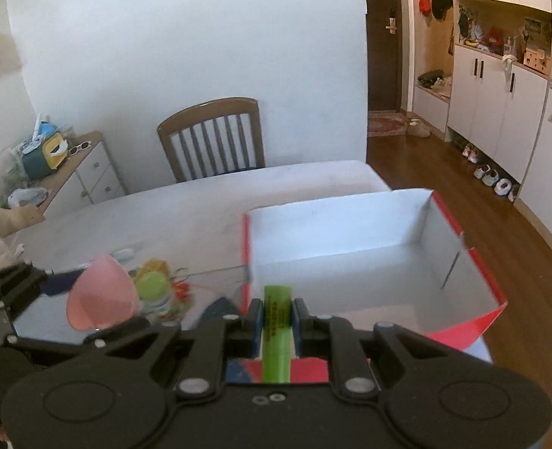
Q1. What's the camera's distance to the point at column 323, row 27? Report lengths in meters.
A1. 0.977 meters.

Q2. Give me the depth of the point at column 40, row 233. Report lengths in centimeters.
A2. It's about 62.6 centimeters away.

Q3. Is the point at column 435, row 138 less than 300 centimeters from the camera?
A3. Yes.

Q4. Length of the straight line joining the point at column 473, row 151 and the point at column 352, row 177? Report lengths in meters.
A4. 2.061 meters or so.

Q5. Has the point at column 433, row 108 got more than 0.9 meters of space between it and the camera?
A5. Yes.

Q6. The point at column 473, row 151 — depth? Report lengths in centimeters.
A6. Looks like 190.7 centimeters.

